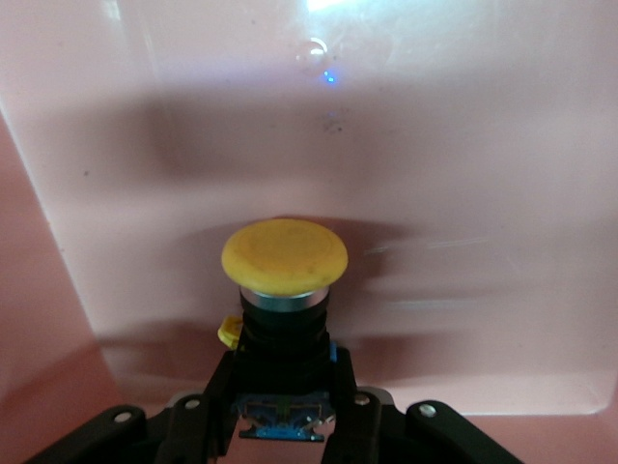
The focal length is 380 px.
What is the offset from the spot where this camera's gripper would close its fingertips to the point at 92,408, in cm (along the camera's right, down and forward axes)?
(-8.6, 1.8, 0.0)

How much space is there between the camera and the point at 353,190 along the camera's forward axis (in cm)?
12.7

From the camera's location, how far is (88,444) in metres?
0.097

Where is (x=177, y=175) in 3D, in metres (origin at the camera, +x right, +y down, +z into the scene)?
(-0.047, -0.020, 0.130)

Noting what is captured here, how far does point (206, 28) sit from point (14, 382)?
0.138m

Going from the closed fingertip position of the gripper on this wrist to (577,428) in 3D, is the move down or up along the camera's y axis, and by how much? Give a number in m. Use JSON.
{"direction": "down", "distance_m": 0.022}

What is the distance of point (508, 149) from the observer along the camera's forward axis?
11.6 centimetres

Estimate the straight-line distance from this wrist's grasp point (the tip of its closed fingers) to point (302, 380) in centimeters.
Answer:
3.8

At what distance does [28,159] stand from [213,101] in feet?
0.241

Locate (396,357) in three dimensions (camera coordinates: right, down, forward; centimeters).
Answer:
(3.6, 5.2, 15.6)

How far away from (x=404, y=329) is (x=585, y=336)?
6.9cm

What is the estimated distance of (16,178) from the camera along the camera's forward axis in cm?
13.1

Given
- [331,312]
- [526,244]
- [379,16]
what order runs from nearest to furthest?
[379,16] < [526,244] < [331,312]

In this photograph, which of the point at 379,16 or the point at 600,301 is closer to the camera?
the point at 379,16

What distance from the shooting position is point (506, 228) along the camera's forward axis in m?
0.127

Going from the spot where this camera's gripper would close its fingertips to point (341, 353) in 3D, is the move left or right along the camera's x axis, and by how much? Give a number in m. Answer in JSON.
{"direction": "right", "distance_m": 0.023}

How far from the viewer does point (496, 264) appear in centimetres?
13.3

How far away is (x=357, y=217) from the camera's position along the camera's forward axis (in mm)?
131

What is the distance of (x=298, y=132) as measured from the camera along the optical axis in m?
0.120

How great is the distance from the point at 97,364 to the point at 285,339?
0.327 ft

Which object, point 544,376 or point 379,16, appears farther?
point 544,376

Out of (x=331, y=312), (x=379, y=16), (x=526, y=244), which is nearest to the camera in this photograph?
(x=379, y=16)

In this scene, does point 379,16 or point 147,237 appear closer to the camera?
point 379,16

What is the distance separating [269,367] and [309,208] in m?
0.057

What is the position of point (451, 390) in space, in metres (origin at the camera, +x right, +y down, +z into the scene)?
(0.060, 0.067, 0.160)

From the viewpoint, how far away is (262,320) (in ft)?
0.409

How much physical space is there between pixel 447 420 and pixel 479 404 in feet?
0.234
